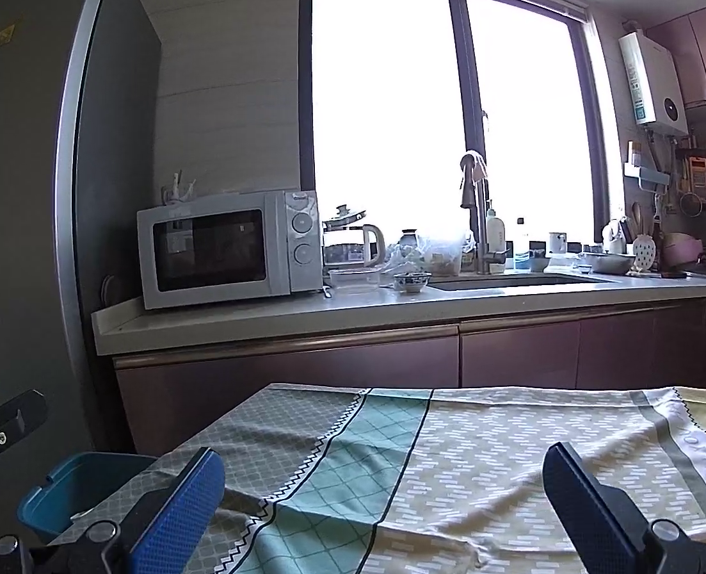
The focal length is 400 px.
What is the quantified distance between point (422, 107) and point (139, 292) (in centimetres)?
122.9

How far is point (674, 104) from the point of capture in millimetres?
1383

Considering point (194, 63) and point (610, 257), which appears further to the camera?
point (610, 257)

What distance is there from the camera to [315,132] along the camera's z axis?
140.2 cm

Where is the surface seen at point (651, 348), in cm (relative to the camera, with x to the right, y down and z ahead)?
(90.8, 15.7, 93.4)

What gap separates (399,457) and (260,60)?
1361 millimetres

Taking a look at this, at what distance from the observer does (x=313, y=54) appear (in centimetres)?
136.7

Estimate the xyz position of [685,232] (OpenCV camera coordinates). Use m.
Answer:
(1.784, -0.379, 1.565)

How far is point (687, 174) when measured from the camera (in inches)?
60.07

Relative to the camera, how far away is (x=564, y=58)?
5.157ft

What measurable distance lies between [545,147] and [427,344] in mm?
1336

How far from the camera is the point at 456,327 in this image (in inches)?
31.50

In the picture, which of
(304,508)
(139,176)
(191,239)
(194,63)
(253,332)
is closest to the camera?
(304,508)

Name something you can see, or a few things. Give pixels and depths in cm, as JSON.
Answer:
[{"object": "bin", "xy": [79, 490], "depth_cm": 41.7}, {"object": "tablecloth", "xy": [507, 507], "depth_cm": 25.4}]

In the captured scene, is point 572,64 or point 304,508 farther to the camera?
point 572,64

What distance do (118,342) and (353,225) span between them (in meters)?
0.791

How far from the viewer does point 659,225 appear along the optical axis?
1511 mm

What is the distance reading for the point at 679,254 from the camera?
4.619ft
